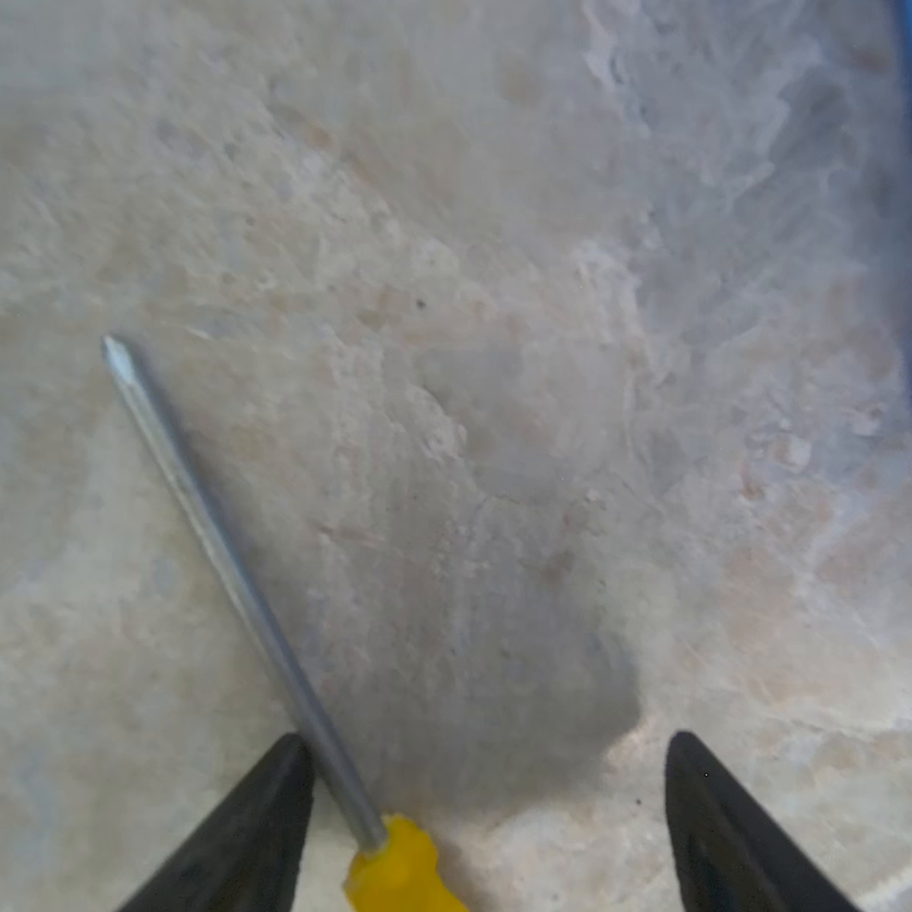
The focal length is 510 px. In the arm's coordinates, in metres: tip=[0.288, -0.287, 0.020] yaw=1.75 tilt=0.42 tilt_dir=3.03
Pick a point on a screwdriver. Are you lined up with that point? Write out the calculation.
Screwdriver: at (391, 881)
Spot straight below the gripper: (481, 733)
Offset right in the image ≈ -0.018 m
Offset up in the image ≈ -0.022 m
Image right, in the arm's axes = (cos(yaw), sin(yaw)) = (cos(1.75), sin(1.75)) = (-0.178, 0.984)
Image up, in the arm's axes = (-sin(yaw), cos(yaw)) = (-0.984, -0.178)
Move = offset right × image right + offset up × image up = -0.018 × (-0.178, 0.984) + (-0.022) × (-0.984, -0.178) = (0.025, -0.014) m
Target = tip + move = (0.288, -0.287) + (0.025, -0.014) = (0.313, -0.301) m
Length of the move = √(0.025² + (-0.014)²) = 0.029 m
Lined up (within 0.02 m)? 0.029 ≥ 0.02, so no
